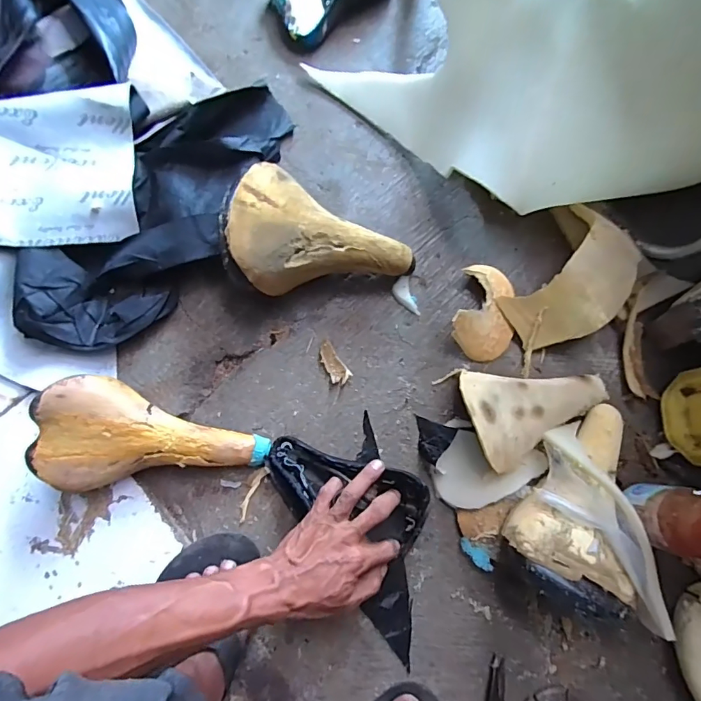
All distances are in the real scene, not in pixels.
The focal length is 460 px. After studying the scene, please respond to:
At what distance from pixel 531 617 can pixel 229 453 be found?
1.318ft

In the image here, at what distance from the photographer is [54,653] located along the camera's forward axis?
31.2 centimetres

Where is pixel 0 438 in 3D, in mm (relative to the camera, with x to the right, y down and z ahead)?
(-437, 110, 574)

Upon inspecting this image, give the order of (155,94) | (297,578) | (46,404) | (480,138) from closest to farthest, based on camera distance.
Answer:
(297,578) < (46,404) < (480,138) < (155,94)

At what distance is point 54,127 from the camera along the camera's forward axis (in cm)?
58.7

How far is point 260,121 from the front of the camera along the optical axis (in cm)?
67.4

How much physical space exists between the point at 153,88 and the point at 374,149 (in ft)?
1.065

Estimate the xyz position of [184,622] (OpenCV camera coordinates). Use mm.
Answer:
(-135, 223, 374)

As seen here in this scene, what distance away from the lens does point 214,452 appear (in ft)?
1.775

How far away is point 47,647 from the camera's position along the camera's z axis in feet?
1.029

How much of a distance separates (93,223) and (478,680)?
0.718m

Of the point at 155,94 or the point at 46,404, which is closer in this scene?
the point at 46,404

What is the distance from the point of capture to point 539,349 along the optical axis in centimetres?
59.0

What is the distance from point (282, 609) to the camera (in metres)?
0.429

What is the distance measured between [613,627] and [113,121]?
34.13 inches

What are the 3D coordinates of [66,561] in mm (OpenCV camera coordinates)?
(-336, 250, 541)

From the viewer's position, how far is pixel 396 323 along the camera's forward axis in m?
0.606

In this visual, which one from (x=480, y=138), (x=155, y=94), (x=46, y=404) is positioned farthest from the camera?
(x=155, y=94)

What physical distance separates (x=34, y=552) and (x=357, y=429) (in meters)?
0.409

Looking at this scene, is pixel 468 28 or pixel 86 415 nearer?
pixel 86 415

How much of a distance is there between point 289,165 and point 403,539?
520mm

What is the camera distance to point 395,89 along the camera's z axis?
63.9 centimetres

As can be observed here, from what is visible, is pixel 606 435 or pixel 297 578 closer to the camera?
pixel 297 578
